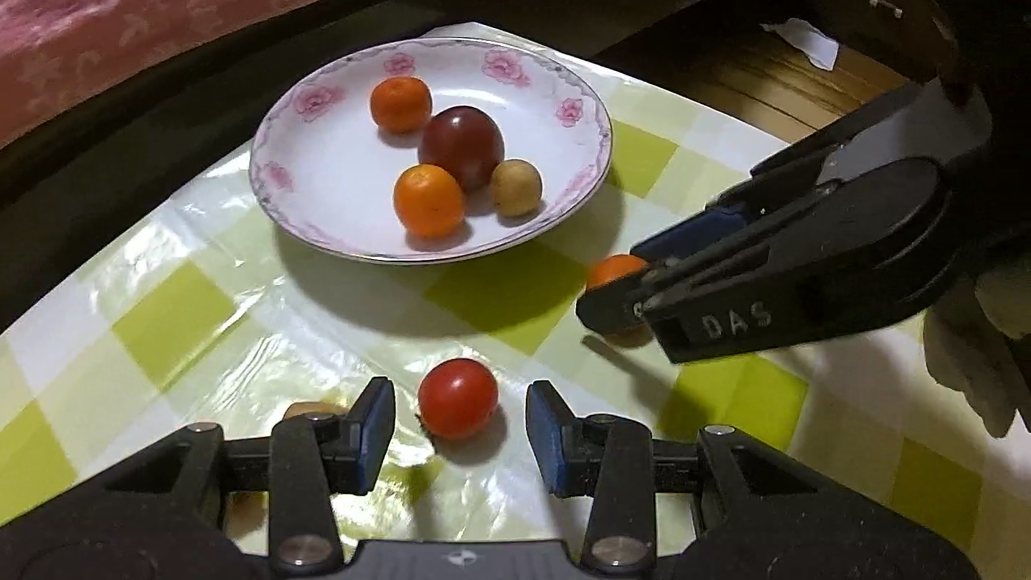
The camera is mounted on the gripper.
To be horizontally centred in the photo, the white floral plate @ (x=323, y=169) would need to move right.
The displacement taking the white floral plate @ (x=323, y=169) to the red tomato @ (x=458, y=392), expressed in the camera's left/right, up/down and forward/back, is 2.9 inches right, 3.5 inches down and 5.1 inches back.
